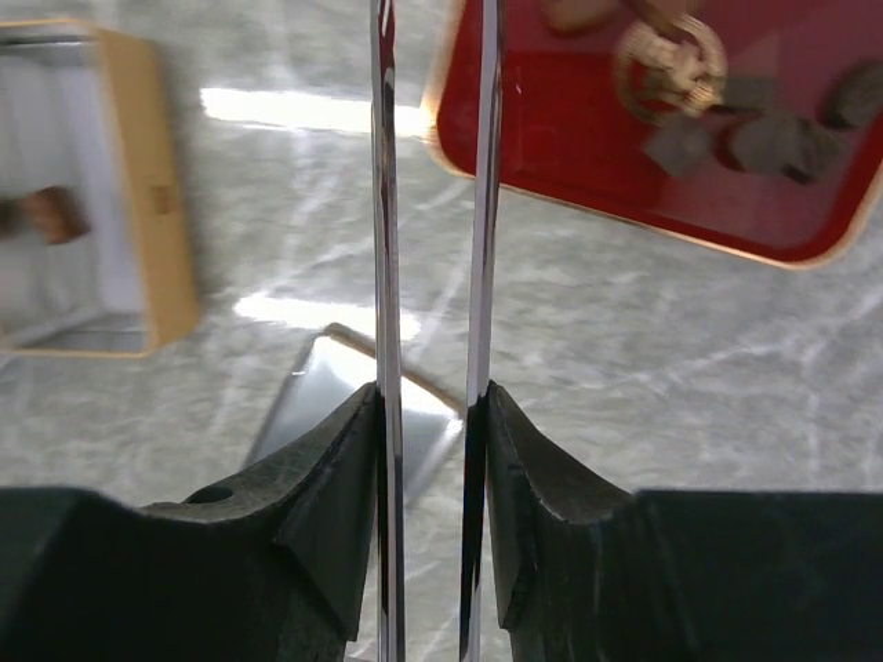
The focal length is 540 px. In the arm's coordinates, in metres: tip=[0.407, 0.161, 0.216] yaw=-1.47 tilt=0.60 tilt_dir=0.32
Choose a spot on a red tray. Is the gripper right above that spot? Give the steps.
Red tray: pixel (571, 141)
Where the gripper would land: (493, 266)
Error right in the picture ≈ 0.044 m
Error up in the picture ≈ 0.074 m
Picture right, in the arm's axes = (cos(yaw), sin(yaw)) = (cos(-1.47), sin(-1.47)) = (0.101, -0.995)
Picture up, in the arm's axes = (-sin(yaw), cos(yaw)) = (0.995, 0.101)
Move = error right × picture right + error up × picture up = 0.044 × (0.101, -0.995) + 0.074 × (0.995, 0.101) = (0.078, -0.036) m
Target = tip + move = (0.407, 0.161) + (0.078, -0.036) = (0.485, 0.125) m
Distance to move = √(0.078² + (-0.036)²) = 0.086 m
Lined up (within 0.02 m)? 0.086 ≥ 0.02, so no
